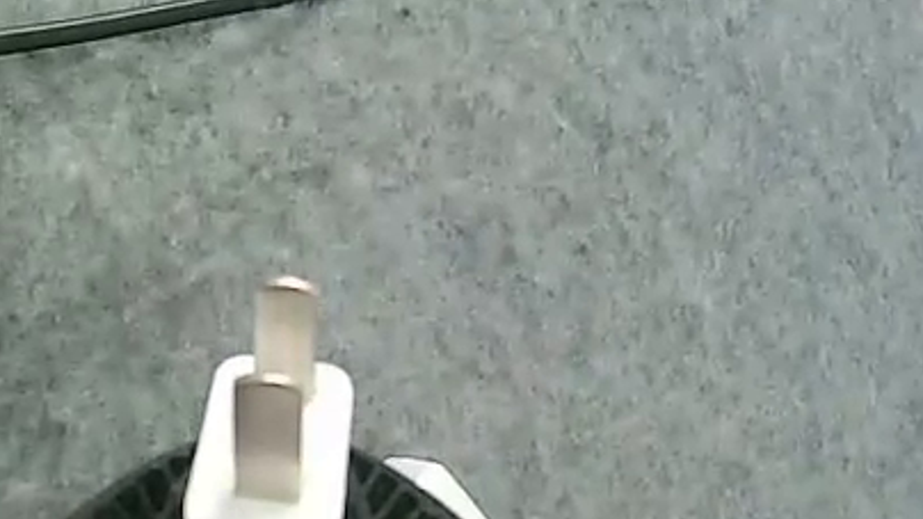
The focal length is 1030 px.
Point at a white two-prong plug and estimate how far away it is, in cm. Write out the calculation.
Pixel: (263, 430)
Opposite edges: (193, 464), (346, 494)
Span in the image = √((346 - 193)² + (494 - 464)²) = 156 px
Real span ≈ 1.7 cm
Depth = focal length · real span / span in the image = 1030 · 1.7 / 156 = 11.2 cm
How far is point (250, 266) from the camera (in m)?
0.242
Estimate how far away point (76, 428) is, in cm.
21.8
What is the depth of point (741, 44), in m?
0.334
